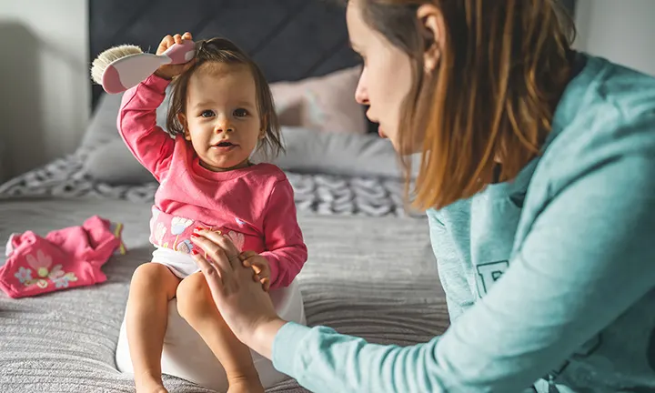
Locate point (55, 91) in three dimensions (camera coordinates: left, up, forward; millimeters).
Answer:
(1255, 486, 3006)

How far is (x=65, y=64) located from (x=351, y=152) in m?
1.50

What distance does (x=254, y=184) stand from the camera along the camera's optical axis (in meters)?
1.14

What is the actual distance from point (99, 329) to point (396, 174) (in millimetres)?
1309

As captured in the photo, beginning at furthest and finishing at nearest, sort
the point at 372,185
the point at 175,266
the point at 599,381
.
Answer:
the point at 372,185, the point at 175,266, the point at 599,381

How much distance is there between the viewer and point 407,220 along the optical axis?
2.00m

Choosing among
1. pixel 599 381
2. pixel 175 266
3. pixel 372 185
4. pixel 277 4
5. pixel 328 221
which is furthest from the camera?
pixel 277 4

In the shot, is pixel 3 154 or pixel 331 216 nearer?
pixel 331 216

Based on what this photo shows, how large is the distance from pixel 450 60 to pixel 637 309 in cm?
33

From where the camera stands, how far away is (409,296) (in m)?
1.47

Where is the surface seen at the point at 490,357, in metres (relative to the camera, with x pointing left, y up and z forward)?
(-0.16, -0.16, 0.62)

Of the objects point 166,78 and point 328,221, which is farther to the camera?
point 328,221

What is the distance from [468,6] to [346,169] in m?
1.73

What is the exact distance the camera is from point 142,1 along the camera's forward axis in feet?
9.36

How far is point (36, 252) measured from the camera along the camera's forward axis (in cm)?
146

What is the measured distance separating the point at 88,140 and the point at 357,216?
4.04 ft

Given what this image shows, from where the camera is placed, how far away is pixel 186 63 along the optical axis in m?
1.10

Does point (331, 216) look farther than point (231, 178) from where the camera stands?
Yes

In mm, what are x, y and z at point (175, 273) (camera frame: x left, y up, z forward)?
(254, -128, 1083)

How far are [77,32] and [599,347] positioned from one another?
2817 millimetres

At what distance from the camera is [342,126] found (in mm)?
2568

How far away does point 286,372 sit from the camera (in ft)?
2.43

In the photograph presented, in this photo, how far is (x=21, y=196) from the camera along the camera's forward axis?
6.77 feet
